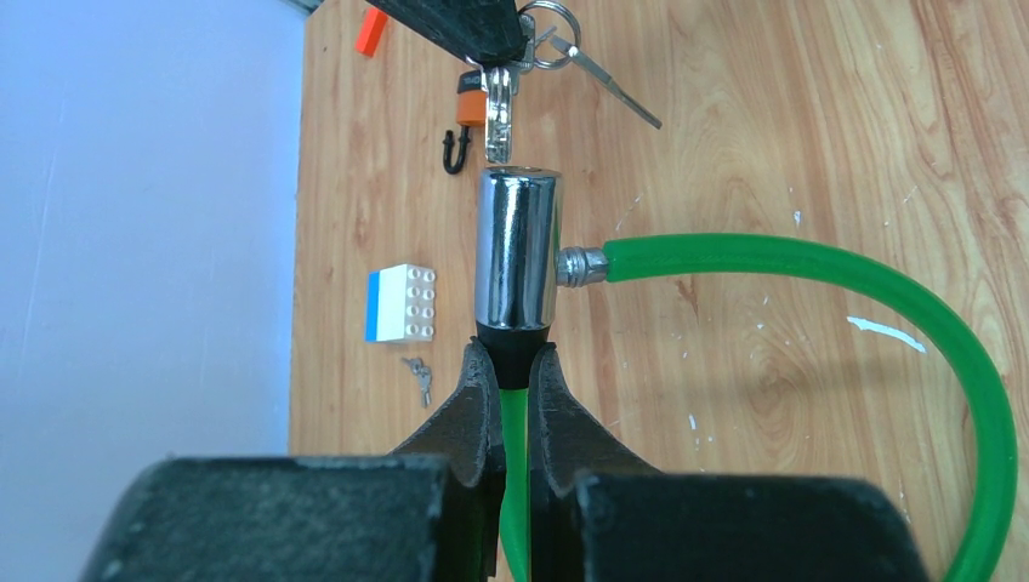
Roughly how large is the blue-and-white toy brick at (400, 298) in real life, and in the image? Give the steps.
Physical size: about 6.6 cm
Endpoints: (399, 342), (401, 265)
Size in pixels = sqrt((401 - 399)^2 + (342 - 265)^2) = 77 px
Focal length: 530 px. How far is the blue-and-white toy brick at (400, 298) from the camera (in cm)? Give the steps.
Distance from the camera = focal length * physical size / size in pixels = 530 * 6.6 / 77 = 45.4 cm
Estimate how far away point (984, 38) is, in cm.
23.4
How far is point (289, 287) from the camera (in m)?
0.664
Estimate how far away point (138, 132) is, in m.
0.571
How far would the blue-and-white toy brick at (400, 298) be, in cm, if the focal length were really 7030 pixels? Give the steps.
Distance from the camera = focal length * physical size / size in pixels = 7030 * 6.6 / 77 = 602.6 cm
